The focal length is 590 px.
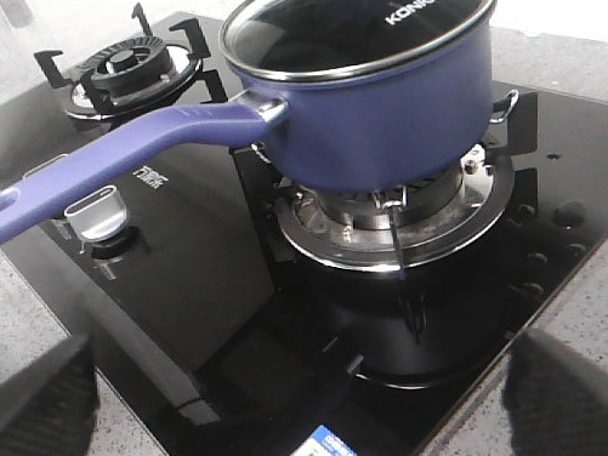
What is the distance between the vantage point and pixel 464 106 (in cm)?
34.3

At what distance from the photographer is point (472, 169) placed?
437mm

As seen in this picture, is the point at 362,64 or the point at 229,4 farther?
the point at 229,4

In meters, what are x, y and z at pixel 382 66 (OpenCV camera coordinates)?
(0.040, -0.083, 0.303)

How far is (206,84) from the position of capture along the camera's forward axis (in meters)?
0.694

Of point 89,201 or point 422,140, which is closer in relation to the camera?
point 422,140

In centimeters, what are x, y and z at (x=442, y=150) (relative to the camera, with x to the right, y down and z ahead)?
(8.2, -4.5, 34.9)

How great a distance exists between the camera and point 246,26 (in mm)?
369

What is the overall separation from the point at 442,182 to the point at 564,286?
0.329 feet

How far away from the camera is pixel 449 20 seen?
12.43 inches

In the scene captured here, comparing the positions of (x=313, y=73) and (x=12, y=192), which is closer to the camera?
(x=12, y=192)

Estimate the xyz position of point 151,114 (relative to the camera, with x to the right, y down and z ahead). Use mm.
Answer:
(-78, -58, 303)

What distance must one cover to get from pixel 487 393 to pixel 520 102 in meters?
0.200

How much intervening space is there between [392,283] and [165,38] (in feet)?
2.071

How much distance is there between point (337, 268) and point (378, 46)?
0.512 feet

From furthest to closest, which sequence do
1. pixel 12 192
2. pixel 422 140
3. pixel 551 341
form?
pixel 422 140 → pixel 12 192 → pixel 551 341

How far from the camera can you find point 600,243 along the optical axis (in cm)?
37.3

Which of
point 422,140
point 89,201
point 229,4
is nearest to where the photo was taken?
point 422,140

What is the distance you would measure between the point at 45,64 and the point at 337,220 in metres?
0.512

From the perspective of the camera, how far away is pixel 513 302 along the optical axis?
1.158 ft

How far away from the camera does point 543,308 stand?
34.8cm

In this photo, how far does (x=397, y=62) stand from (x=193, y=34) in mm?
468

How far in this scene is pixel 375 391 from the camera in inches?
13.04
